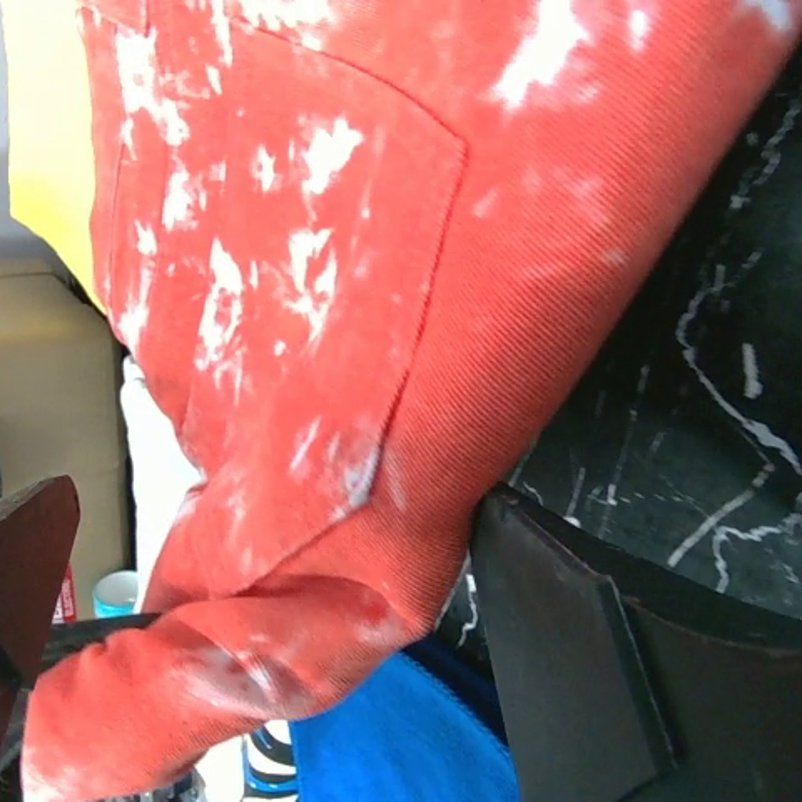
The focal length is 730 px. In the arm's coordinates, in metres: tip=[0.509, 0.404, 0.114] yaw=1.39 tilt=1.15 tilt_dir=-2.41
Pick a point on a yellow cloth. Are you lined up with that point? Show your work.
Yellow cloth: pixel (49, 82)
Where the gripper would land if lowered vertically: (328, 480)
Offset right in the picture ~ -0.365 m
Offset up in the picture ~ 0.129 m
Picture right, in the arm's axes = (cos(yaw), sin(yaw)) = (cos(1.39), sin(1.39)) = (0.180, 0.984)
Picture up, in the arm's axes = (-sin(yaw), cos(yaw)) = (-0.984, 0.180)
Move = offset right * picture right + offset up * picture up = -0.365 * (0.180, 0.984) + 0.129 * (-0.984, 0.180) = (-0.193, -0.336) m
New position = tip + move = (0.509, 0.404) + (-0.193, -0.336) = (0.316, 0.068) m
Length of the move = sqrt((-0.193)**2 + (-0.336)**2) = 0.387 m
Lined up (within 0.02 m)? 0.387 >= 0.02, so no
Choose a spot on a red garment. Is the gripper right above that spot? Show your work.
Red garment: pixel (403, 174)
Where the gripper would land if lowered vertically: (328, 480)
Offset right in the picture ~ -0.013 m (measured parallel to the ground, though from here the point appears right of the landing spot)
Offset up in the picture ~ 0.064 m
Picture right, in the arm's axes = (cos(yaw), sin(yaw)) = (cos(1.39), sin(1.39)) = (0.180, 0.984)
Picture up, in the arm's axes = (-sin(yaw), cos(yaw)) = (-0.984, 0.180)
Move = offset right * picture right + offset up * picture up = -0.013 * (0.180, 0.984) + 0.064 * (-0.984, 0.180) = (-0.065, -0.001) m
New position = tip + move = (0.509, 0.404) + (-0.065, -0.001) = (0.444, 0.403) m
Length of the move = sqrt((-0.065)**2 + (-0.001)**2) = 0.065 m
Lined up (within 0.02 m)? 0.065 >= 0.02, so no
